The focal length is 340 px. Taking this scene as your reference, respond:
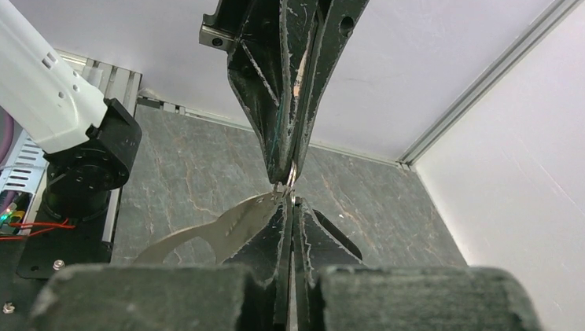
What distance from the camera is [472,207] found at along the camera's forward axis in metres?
0.790

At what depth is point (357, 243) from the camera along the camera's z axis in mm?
619

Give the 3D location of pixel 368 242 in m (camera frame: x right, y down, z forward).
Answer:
(0.143, 0.145, 0.635)

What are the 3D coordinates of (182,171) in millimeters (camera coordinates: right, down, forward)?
(-175, 9, 541)

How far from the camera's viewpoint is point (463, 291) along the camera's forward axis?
31mm

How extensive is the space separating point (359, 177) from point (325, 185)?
0.117m

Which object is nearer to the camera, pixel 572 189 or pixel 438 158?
pixel 572 189

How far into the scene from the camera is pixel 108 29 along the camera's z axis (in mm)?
574

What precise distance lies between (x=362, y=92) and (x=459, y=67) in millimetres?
230

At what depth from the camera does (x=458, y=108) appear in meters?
0.843

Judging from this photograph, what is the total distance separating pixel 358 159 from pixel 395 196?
0.399 feet

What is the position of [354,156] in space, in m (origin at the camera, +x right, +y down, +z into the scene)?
(0.148, -0.021, 0.812)

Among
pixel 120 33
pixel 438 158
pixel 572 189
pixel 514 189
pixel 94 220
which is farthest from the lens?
pixel 438 158

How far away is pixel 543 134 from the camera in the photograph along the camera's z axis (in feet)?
2.240

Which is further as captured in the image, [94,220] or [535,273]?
[535,273]

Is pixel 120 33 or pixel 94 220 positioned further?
pixel 120 33

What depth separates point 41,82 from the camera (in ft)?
0.933

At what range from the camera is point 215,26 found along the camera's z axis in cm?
19.0

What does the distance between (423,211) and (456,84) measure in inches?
12.40

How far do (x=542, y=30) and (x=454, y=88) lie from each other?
0.202m

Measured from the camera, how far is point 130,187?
477 mm

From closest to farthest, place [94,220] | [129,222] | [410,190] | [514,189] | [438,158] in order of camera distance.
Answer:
[94,220] < [129,222] < [514,189] < [410,190] < [438,158]

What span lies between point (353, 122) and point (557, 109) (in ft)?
1.371
